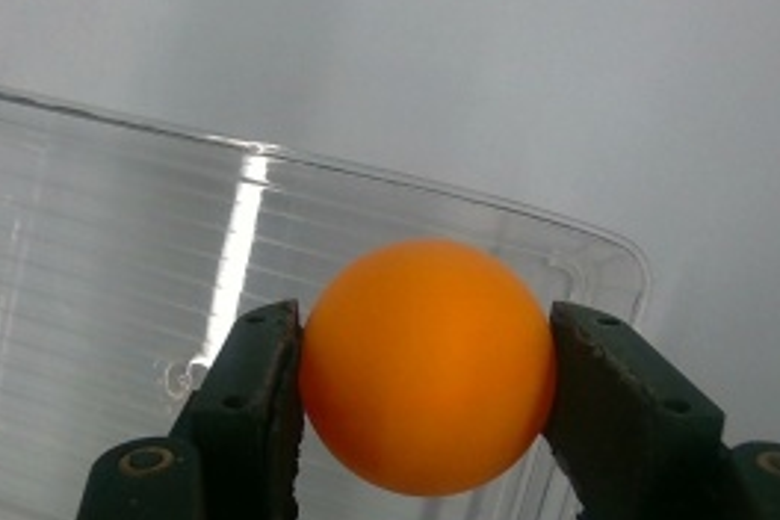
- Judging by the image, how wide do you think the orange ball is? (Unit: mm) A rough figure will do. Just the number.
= 34
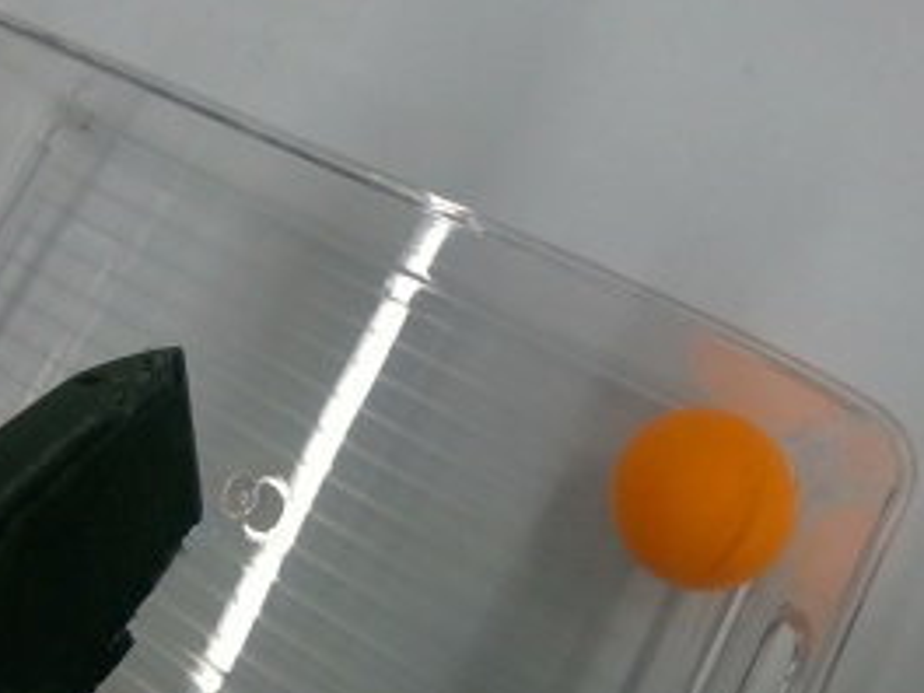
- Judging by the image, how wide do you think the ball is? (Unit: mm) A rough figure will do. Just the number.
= 39
